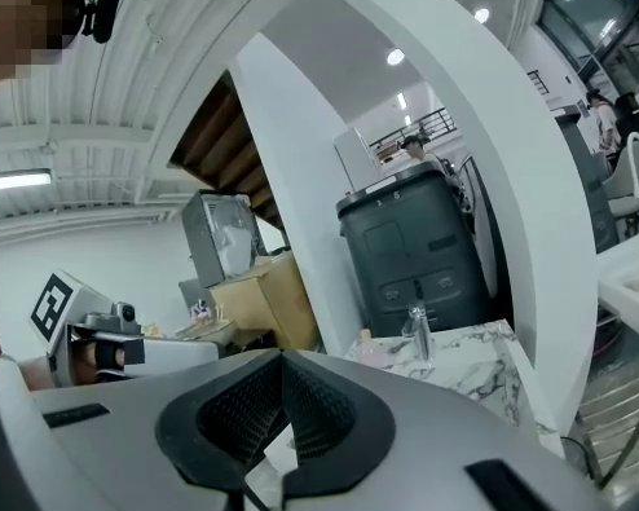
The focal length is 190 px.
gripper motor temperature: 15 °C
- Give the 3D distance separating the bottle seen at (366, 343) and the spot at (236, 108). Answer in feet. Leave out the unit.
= 7.1
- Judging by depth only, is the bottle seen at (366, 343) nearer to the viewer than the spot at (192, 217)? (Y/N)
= Y
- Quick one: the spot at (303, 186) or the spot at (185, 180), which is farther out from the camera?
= spot at (185, 180)
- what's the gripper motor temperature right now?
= the gripper motor is at 15 °c.
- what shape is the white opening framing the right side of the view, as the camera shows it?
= a curved arch
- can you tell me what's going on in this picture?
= a gripper is held near a marble-patterned surface with a couple of small bottles on it, in a white room with a big dark bin, a cardboard box and a few people in the background.
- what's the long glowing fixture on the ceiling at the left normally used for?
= lighting up the room
